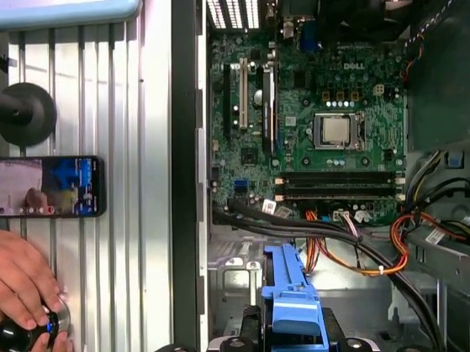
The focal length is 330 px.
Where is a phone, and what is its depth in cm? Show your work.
Pixel: (50, 186)
Edge pixels: (52, 156), (52, 215)
Size in the image = 215 - 156 = 59 px
Real size ≈ 7.6 cm
Distance from the camera = focal length · real size / size in the image = 330 · 7.6 / 59 = 42.5 cm
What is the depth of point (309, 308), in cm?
12.1
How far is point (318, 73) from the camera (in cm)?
42.0
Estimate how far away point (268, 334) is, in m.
0.121
